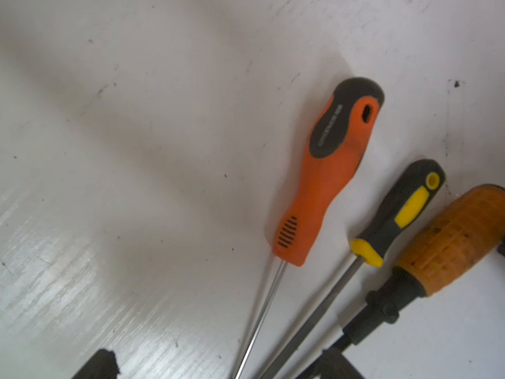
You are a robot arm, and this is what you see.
Would moving the gripper left in the camera's view bring it closer to the amber handle located at x=456, y=242? Answer: no
If the arm must grab whichever item is horizontally nearer the left edge of the image, which does it take, the orange-black handle located at x=329, y=172 or the amber handle located at x=456, y=242? Answer: the orange-black handle
